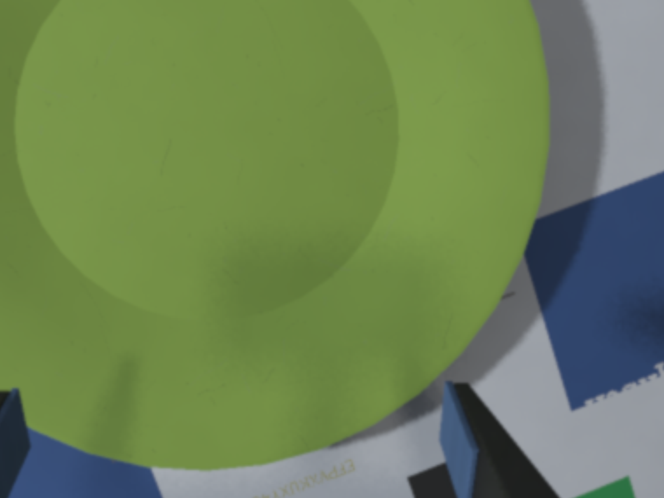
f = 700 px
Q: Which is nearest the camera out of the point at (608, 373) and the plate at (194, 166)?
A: plate at (194, 166)
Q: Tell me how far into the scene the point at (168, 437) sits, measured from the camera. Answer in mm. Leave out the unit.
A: 277
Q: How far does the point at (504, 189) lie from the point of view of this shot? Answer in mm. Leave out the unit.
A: 293
